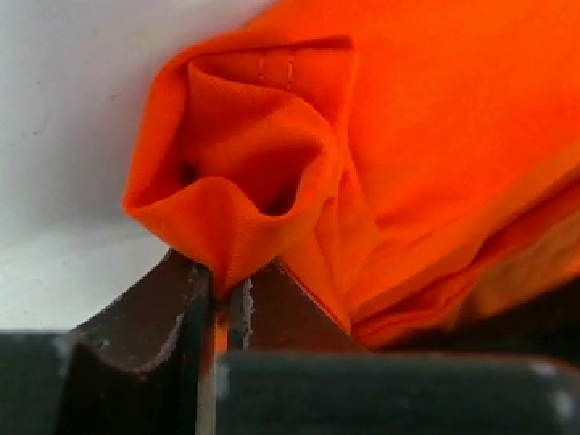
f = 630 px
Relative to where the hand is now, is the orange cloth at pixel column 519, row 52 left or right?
right
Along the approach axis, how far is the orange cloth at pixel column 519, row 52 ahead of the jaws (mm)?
42
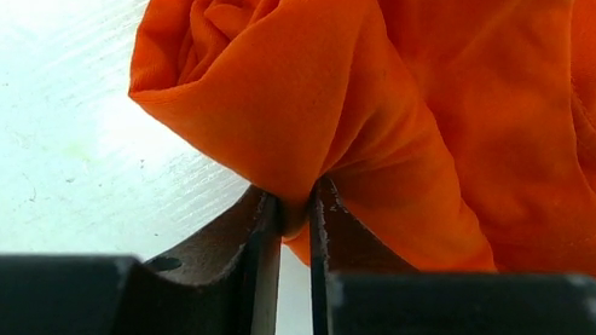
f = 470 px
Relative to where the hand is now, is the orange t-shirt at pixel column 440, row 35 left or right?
right
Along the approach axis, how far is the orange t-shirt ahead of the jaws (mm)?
37
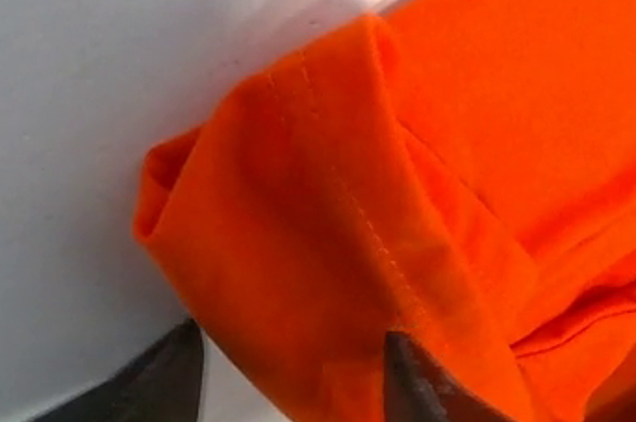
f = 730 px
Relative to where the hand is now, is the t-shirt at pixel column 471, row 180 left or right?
right
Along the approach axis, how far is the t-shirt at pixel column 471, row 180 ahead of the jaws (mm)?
41
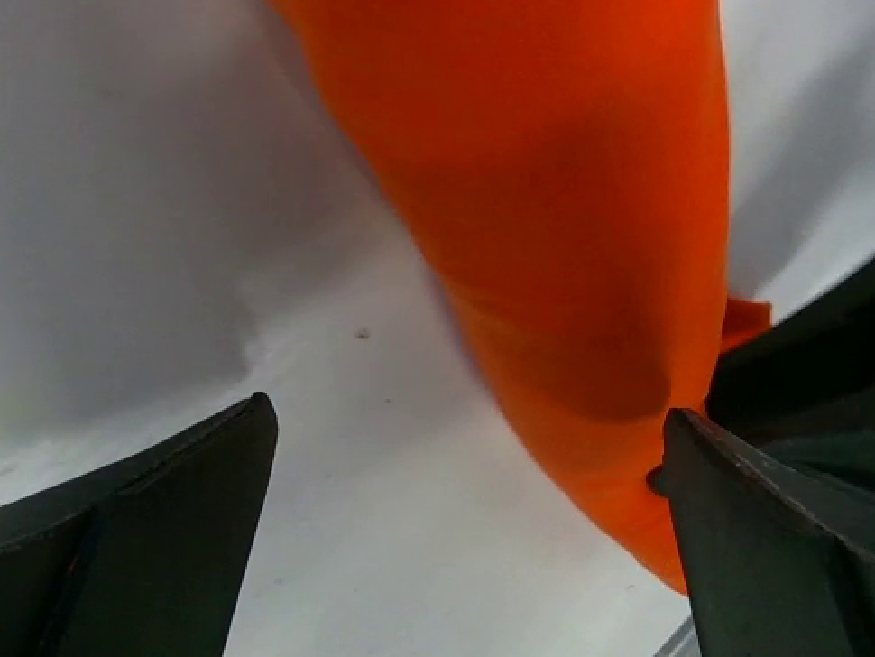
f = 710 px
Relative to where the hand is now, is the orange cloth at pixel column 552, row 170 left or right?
right
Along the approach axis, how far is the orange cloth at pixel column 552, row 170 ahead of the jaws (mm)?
24
